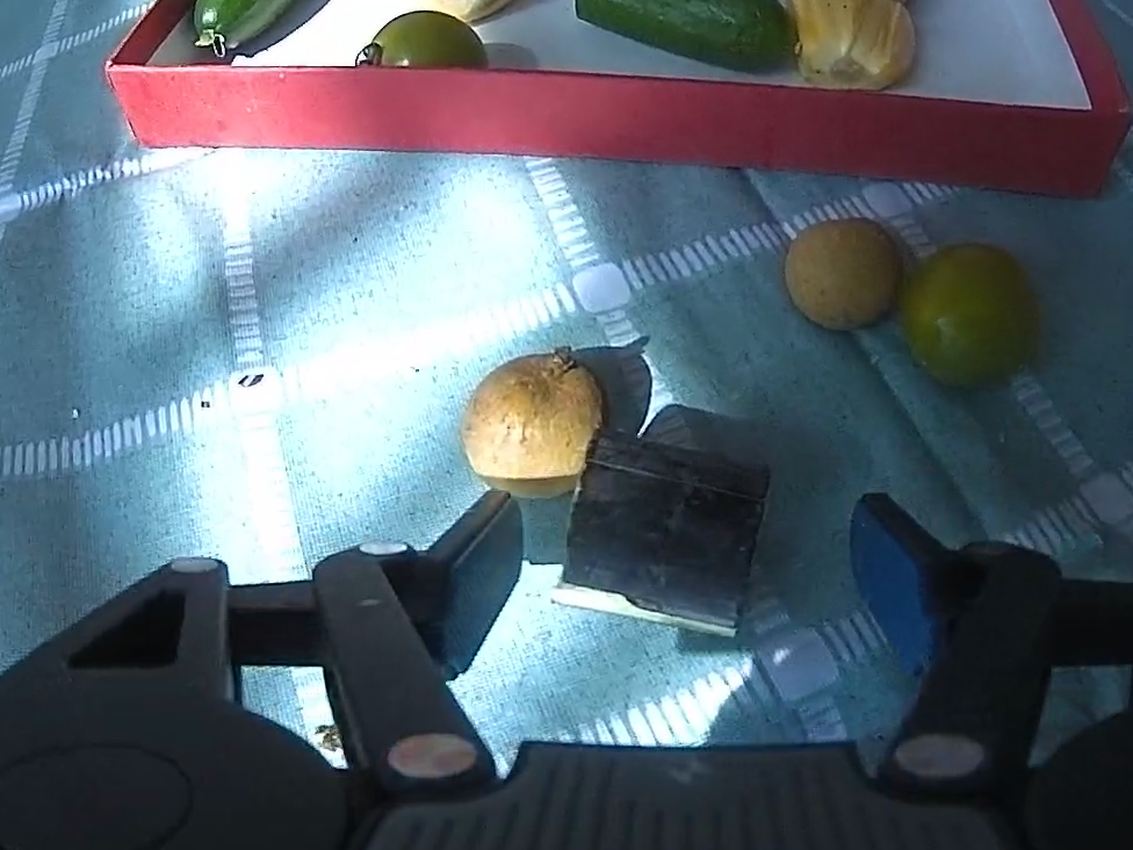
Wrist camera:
Looking at the tray and the brown round fruit @ <841, 266>, what sits nearer the lens is the brown round fruit.
The breadth of the brown round fruit @ <841, 266> is about 1.1 inches.
The distance between the lens and the green lime @ <969, 308> is 7.4 inches.
